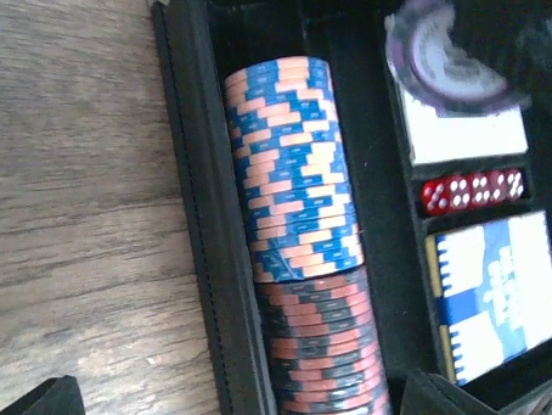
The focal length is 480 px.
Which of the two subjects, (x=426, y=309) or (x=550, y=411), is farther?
(x=550, y=411)

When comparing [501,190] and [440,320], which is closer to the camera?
[440,320]

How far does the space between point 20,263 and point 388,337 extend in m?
0.149

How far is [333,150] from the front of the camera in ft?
0.512

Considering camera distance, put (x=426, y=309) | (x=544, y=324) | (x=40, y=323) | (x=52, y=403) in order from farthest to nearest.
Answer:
(x=544, y=324) → (x=426, y=309) → (x=40, y=323) → (x=52, y=403)

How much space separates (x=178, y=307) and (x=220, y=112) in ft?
0.225

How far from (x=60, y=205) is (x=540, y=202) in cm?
26.8

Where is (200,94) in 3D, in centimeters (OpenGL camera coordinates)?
(-2.4, 3.6, -15.0)

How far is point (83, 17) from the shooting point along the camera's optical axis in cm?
16.0

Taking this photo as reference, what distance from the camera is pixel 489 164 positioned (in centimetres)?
25.5

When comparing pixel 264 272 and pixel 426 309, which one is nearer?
pixel 264 272

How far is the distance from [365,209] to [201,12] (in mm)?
108

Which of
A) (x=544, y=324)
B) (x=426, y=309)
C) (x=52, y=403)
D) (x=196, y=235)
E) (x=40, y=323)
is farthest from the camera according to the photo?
(x=544, y=324)

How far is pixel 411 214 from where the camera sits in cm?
20.7

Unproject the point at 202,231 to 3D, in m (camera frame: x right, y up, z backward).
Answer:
(-0.025, -0.008, -0.161)

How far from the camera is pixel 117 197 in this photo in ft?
0.518

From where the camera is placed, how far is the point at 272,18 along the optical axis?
194 millimetres

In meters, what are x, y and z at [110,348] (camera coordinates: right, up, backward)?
(-0.054, -0.046, -0.149)

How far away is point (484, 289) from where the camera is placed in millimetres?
223

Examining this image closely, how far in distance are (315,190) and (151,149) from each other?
61mm

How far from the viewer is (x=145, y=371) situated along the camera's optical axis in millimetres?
154

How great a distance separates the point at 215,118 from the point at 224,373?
8.6cm

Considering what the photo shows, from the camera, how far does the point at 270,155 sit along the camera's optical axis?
15.0 cm
